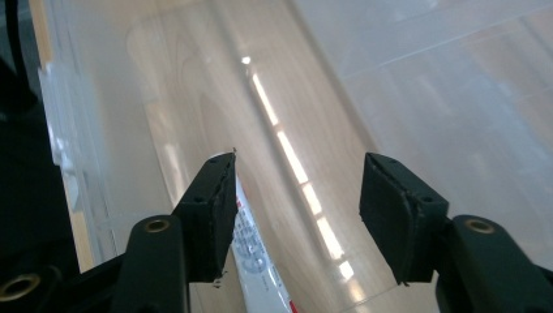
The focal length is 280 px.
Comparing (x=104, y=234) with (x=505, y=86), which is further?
(x=505, y=86)

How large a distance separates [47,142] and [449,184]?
355mm

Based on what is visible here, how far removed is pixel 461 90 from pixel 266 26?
18.8 centimetres

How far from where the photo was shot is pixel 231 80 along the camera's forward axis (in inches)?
9.93

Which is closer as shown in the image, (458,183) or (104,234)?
(104,234)

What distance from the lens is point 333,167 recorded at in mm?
227

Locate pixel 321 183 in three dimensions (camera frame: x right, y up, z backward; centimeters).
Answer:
(3.6, -2.1, -22.3)

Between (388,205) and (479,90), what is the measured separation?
0.239 metres

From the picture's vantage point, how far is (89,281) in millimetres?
62

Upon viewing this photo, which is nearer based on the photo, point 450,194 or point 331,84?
point 450,194

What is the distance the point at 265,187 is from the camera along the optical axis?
0.222m

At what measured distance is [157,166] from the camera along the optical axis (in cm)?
22.6

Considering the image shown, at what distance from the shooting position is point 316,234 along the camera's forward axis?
211mm

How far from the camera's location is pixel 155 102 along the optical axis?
9.62 inches

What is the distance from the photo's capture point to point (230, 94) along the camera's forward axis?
24.8 cm

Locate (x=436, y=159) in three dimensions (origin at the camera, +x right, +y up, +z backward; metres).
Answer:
(0.131, -0.003, -0.231)

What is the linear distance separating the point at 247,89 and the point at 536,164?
0.248 meters
